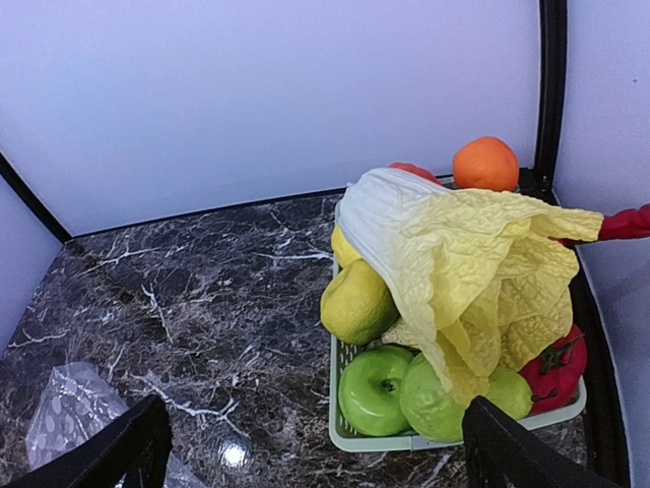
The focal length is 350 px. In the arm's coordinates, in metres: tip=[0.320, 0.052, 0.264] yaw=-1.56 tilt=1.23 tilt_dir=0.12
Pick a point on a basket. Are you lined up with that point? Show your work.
Basket: pixel (343, 436)
Going straight down, the gripper lands at: (396, 480)
Gap right in the picture ≈ -0.032 m
Gap up in the picture ≈ 0.034 m
Picture right, in the arm's axes = (cos(yaw), sin(yaw)) = (cos(-1.56), sin(-1.56)) = (0.011, -1.000)
Picture up, in the arm's axes = (-sin(yaw), cos(yaw)) = (1.000, 0.011)
Move = gap right · picture right + gap up · picture up = -0.032 · (0.011, -1.000) + 0.034 · (1.000, 0.011) = (0.034, 0.032) m
Target = tip + move = (0.320, 0.052) + (0.034, 0.032) = (0.354, 0.084) m
Distance to move = √(0.034² + 0.032²) = 0.047 m
Lined up (within 0.02 m)? 0.047 ≥ 0.02, so no
